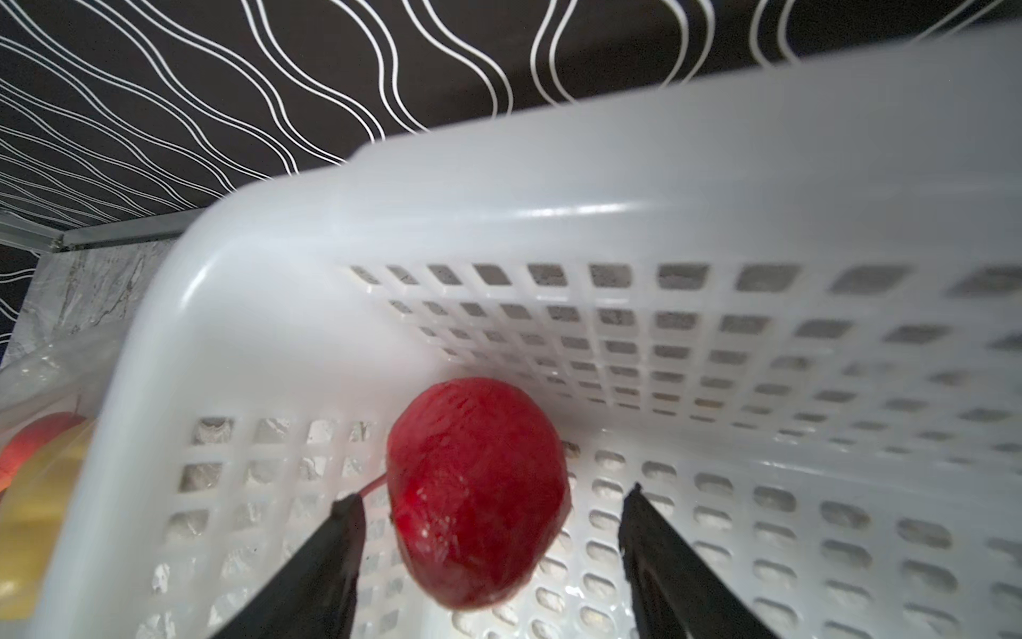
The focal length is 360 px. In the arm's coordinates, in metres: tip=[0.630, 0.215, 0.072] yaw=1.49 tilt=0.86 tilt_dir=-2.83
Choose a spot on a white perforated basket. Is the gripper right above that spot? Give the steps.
White perforated basket: pixel (725, 260)
Spot straight below the gripper: (489, 513)
Offset right in the picture ≈ 0.055 m
Offset up in the picture ≈ 0.040 m
Picture right, in the arm's axes = (cos(yaw), sin(yaw)) = (cos(1.49), sin(1.49)) = (0.081, 0.997)
Picture up, in the arm's axes = (-sin(yaw), cos(yaw)) = (-0.997, 0.081)
Move = offset right * picture right + offset up * picture up = 0.055 * (0.081, 0.997) + 0.040 * (-0.997, 0.081) = (-0.035, 0.058) m
Goal = tip + move = (0.630, 0.215) + (-0.035, 0.058) = (0.595, 0.273) m
Length of the move = sqrt((-0.035)^2 + 0.058^2) = 0.068 m
Lined up (within 0.02 m)? 0.068 >= 0.02, so no
